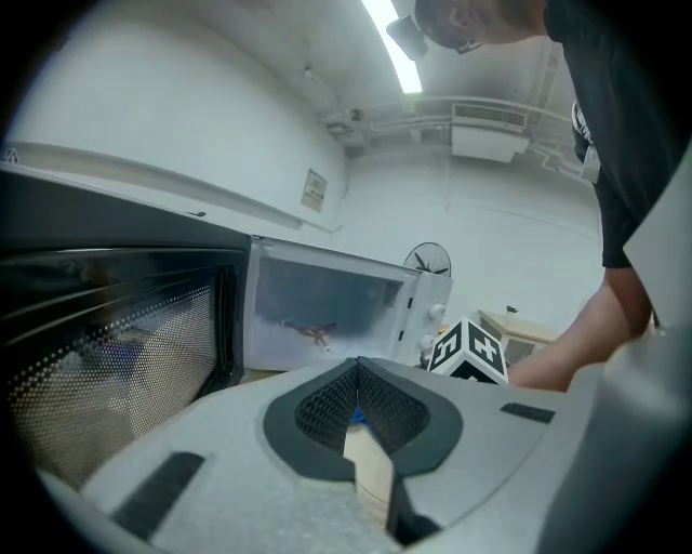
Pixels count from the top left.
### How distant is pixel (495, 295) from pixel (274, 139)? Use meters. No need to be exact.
3.37 meters

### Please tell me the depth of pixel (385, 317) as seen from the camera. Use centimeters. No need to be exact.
38 centimeters

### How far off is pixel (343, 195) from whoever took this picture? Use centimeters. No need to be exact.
279 centimeters

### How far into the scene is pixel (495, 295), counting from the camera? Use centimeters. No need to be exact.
173 centimeters

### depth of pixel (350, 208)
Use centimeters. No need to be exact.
272 centimeters

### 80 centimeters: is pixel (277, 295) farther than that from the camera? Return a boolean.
false

